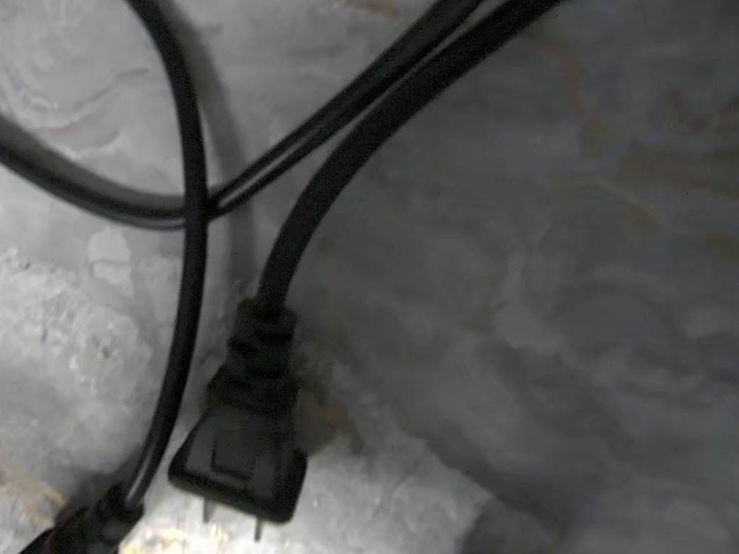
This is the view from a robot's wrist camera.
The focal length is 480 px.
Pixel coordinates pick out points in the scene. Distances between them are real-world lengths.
| the spot at column 546, row 117 ↔ the spot at column 441, row 216 distance | 2.3cm. |
| the spot at column 258, row 6 camera range | 9.6cm. |
| the spot at column 441, row 216 depth | 9.9cm. |
| the spot at column 237, row 43 camera distance | 9.6cm. |
| the spot at column 695, row 35 range from camera | 9.8cm. |
| 3D dist the spot at column 695, row 35 to the spot at column 446, row 250 | 4.7cm. |
| est. distance the spot at column 258, row 6 to the spot at column 729, row 208 | 8.8cm. |
| the spot at column 546, row 117 distance from viewpoint | 9.8cm. |
